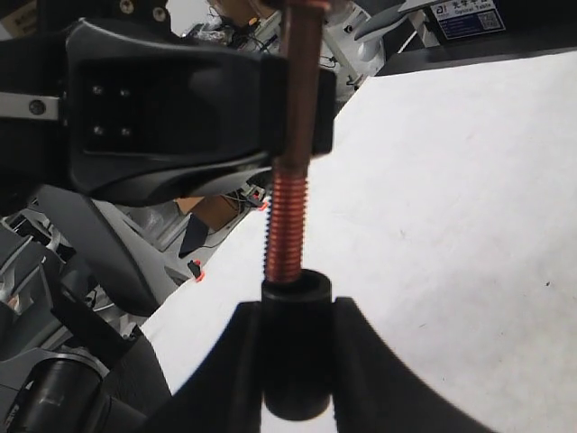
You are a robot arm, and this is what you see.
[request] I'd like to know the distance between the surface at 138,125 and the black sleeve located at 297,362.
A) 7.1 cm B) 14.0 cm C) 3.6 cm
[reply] A
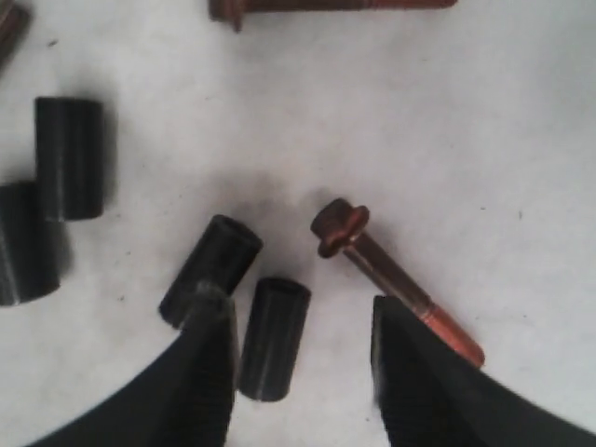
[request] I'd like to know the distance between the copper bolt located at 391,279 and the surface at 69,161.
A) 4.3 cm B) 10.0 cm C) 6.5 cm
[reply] B
